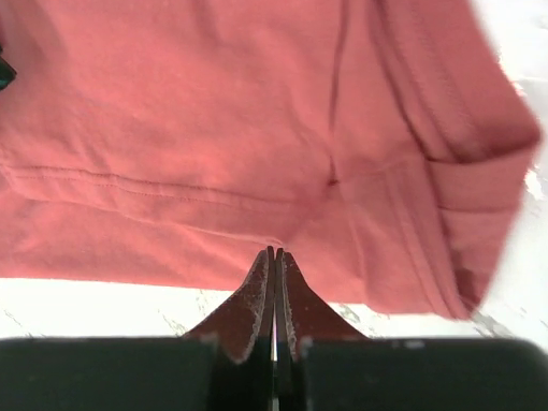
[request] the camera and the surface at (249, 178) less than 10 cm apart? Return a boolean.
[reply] False
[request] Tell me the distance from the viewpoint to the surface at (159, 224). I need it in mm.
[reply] 235 mm or so.
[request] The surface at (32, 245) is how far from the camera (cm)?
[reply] Estimated at 29 cm.
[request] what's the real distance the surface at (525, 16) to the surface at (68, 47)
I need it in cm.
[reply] Straight line: 20 cm.
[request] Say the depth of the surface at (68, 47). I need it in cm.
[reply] 21 cm, roughly.
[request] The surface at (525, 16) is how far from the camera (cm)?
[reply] Approximately 14 cm.
